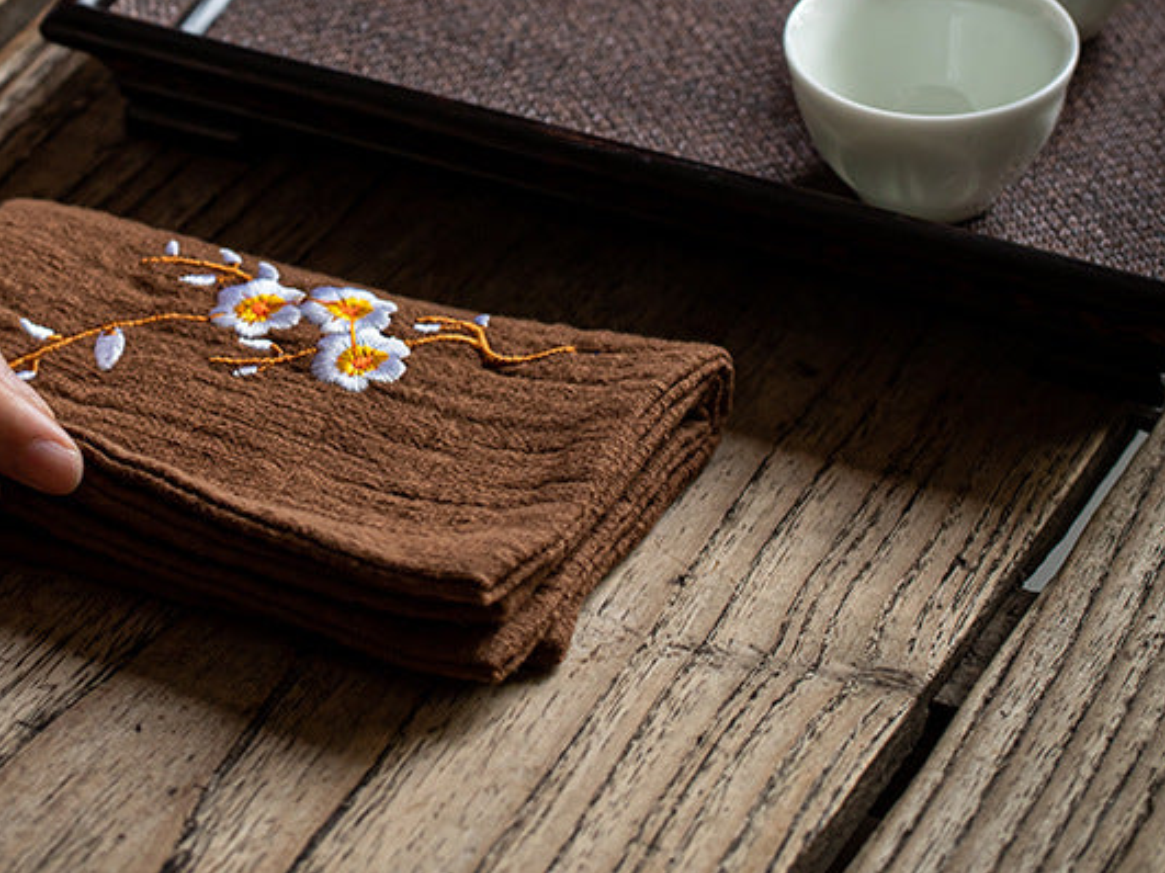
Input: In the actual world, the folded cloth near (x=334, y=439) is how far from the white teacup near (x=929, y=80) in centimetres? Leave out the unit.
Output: 15.8
